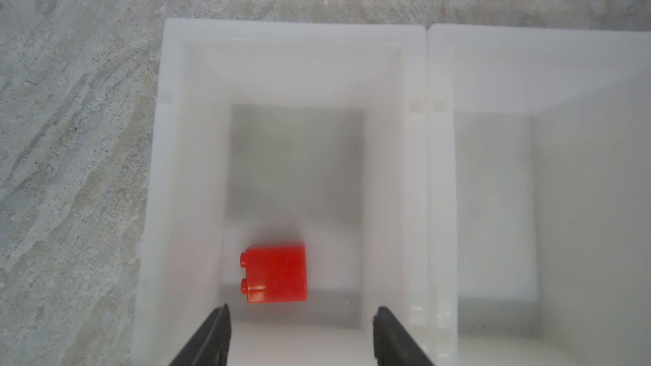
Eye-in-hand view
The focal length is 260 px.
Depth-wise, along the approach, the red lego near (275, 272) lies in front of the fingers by 2.2 in.
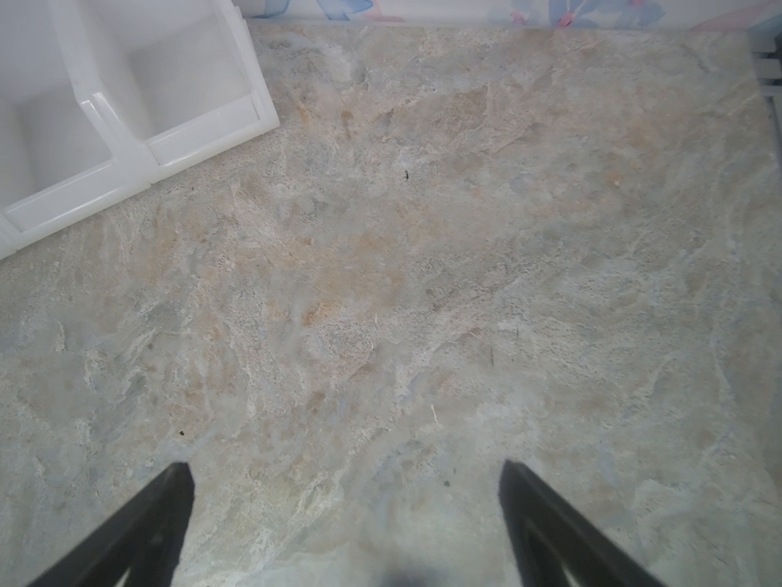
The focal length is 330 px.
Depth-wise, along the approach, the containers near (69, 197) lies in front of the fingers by 9.0 in.
